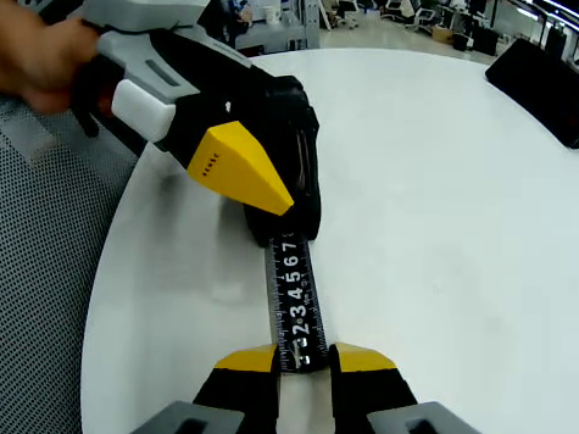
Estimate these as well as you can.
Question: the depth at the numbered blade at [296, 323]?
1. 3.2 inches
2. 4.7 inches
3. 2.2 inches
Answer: 2

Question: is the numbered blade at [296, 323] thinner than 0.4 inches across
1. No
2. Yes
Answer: 1

